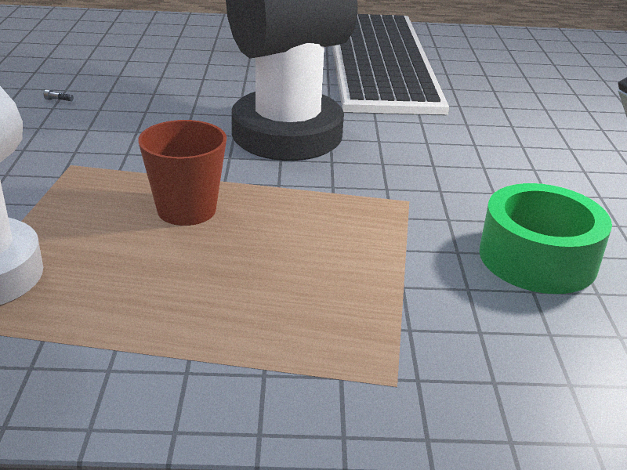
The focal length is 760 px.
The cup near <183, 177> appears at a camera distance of 0.660 meters.
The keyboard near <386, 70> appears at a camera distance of 1.014 meters.
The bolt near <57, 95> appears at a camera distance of 0.912 meters.
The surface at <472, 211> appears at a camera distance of 0.741 meters.
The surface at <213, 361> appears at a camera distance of 0.548 meters.
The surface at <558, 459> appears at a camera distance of 0.486 meters.
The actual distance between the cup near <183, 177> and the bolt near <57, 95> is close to 0.339 meters.
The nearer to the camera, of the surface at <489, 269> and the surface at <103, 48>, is the surface at <489, 269>.
